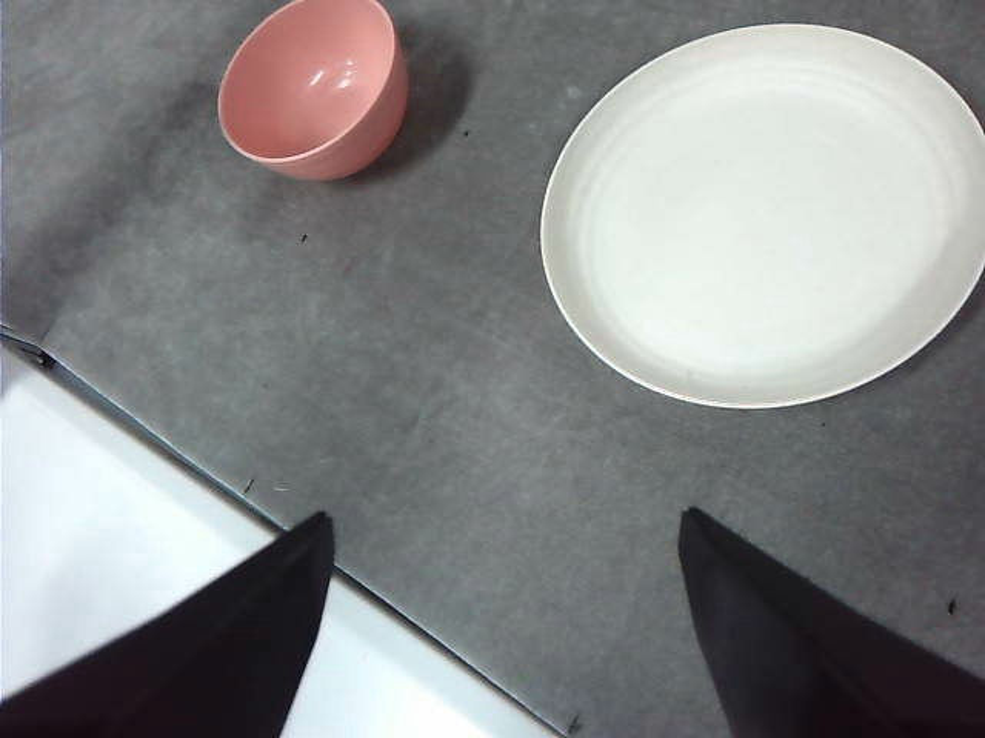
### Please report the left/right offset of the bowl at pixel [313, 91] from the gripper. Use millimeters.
134 millimeters left

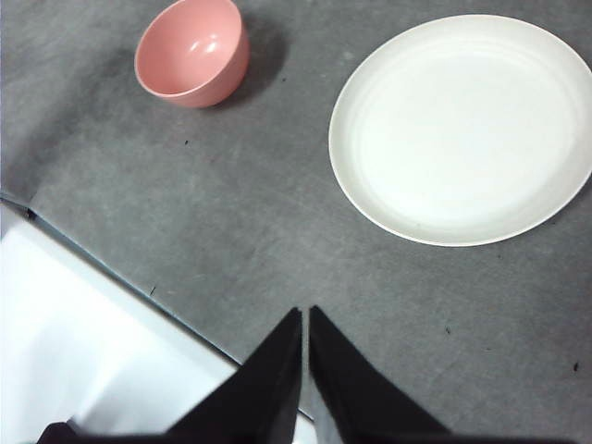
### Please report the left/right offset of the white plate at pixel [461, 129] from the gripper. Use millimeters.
132 millimeters right

